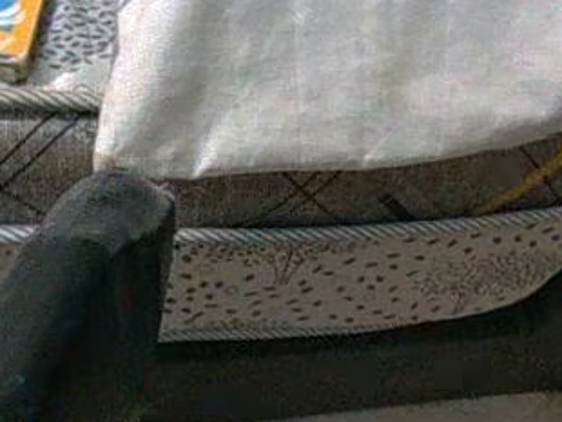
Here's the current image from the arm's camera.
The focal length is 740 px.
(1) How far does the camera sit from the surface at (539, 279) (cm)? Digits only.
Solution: 57.0
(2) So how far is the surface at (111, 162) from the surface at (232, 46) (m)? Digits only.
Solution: 0.069
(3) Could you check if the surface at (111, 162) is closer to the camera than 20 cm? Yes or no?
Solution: No
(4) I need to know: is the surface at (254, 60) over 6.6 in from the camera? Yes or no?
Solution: Yes
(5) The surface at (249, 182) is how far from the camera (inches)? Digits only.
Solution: 14.7
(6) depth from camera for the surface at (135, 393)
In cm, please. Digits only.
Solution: 8.7
